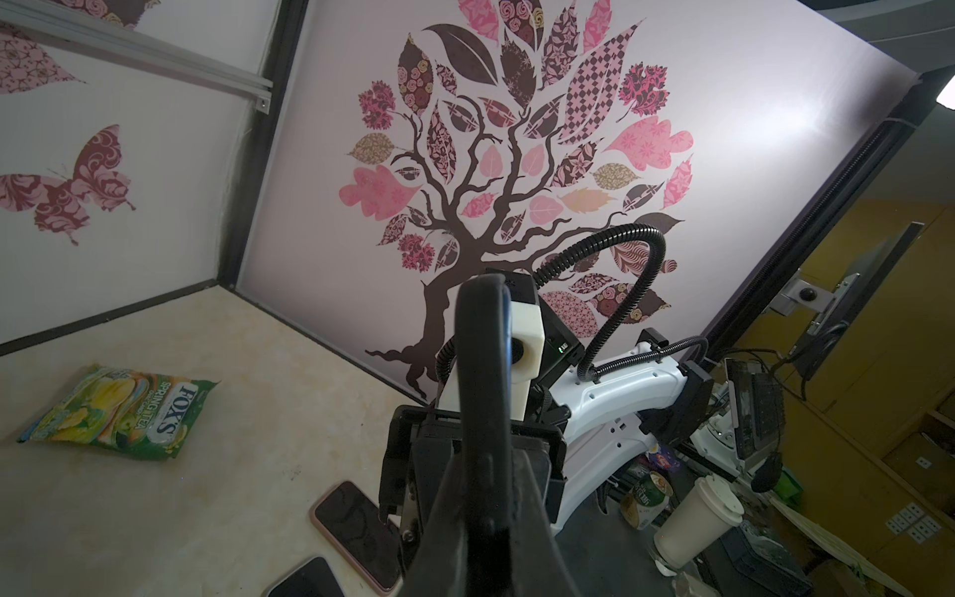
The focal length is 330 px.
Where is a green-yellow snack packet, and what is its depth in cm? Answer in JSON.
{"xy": [127, 411], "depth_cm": 44.7}
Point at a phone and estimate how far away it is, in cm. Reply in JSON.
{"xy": [366, 540], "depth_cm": 47.2}
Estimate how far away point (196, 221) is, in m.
0.705
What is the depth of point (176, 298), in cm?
69.1
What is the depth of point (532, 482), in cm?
7.9
